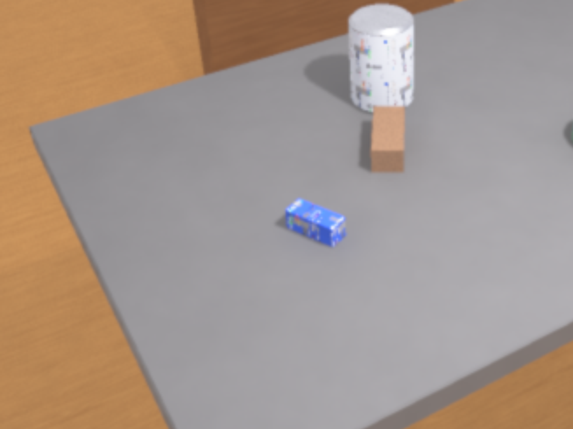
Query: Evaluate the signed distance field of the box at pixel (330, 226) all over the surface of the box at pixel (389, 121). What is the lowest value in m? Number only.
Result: 0.099
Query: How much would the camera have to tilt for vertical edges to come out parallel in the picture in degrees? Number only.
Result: 39
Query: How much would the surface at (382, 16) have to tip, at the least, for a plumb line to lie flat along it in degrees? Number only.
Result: 90
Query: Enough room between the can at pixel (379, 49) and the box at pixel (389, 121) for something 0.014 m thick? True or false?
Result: true
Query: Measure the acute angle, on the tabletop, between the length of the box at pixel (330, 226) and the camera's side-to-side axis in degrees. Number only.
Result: 38
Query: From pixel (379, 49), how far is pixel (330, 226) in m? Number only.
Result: 0.241
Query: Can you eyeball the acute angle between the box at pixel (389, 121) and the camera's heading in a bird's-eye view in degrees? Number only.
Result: 10
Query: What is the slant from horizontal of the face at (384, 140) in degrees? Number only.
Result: 1
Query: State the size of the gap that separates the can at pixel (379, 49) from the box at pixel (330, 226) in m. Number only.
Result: 0.198
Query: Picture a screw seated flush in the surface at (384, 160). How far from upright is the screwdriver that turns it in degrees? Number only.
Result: 89
